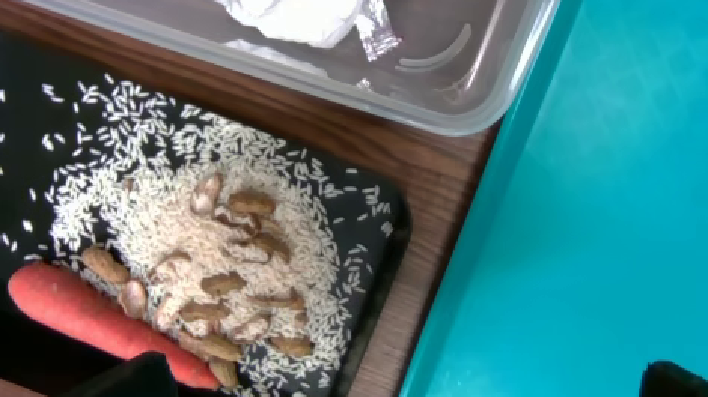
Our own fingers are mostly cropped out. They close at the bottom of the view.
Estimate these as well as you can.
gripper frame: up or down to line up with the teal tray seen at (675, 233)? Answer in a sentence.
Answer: To aim directly at the teal tray seen at (675, 233), the end effector must shift, in its own frame, down.
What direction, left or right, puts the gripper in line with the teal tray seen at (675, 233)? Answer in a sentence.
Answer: To reach the teal tray seen at (675, 233), the hand has to go right.
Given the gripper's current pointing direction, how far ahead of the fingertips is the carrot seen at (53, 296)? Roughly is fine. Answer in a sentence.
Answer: To be level with the carrot seen at (53, 296), the gripper must still advance 156 millimeters.
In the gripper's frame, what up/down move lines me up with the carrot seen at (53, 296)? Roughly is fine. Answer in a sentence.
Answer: The gripper's vertical error to the carrot seen at (53, 296), expressed in its own frame, is 96 millimeters down.
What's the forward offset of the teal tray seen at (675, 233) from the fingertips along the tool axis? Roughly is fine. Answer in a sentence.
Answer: The axial distance from the jaws to the teal tray seen at (675, 233) is 156 millimeters.
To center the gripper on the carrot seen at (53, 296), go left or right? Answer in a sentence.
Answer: Aligning the TCP with the carrot seen at (53, 296) requires a shift to the left.
